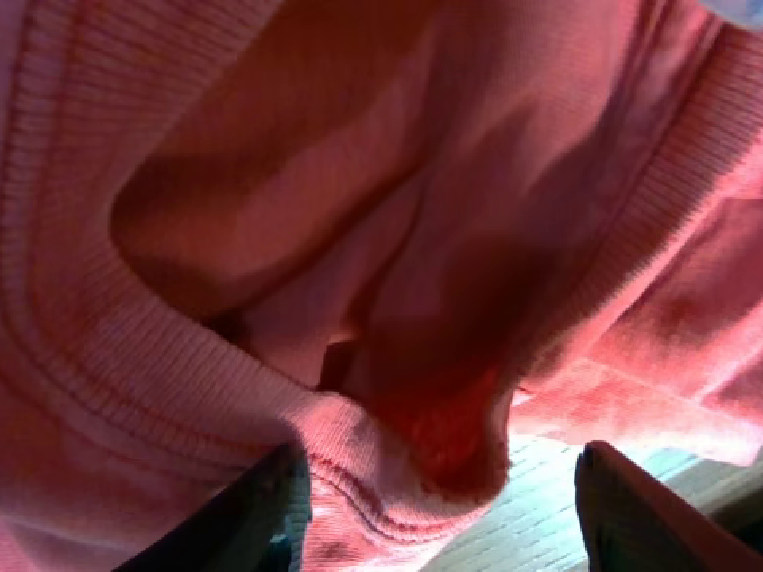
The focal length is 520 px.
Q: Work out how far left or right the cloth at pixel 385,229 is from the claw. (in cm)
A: 0.9 to the left
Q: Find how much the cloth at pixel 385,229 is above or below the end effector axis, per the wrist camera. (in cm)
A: 4.2 up
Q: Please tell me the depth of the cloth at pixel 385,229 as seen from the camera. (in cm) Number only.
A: 8.9
